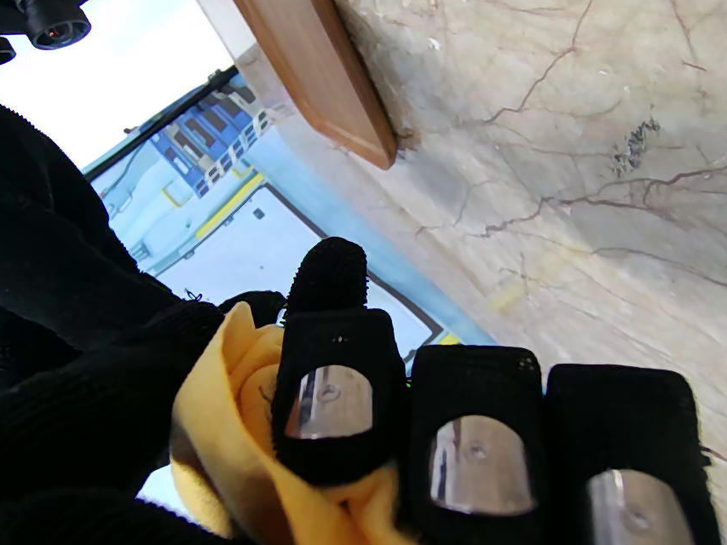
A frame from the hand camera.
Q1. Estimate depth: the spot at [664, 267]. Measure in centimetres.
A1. Roughly 19.2 centimetres.

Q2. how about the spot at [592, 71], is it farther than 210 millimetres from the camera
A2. no

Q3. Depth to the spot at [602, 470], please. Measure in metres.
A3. 0.061 metres, roughly.

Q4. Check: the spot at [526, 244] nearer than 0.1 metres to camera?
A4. no

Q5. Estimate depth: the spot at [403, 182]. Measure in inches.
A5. Maybe 17.0 inches.

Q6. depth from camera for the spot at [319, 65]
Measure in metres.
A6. It's 0.390 metres away.

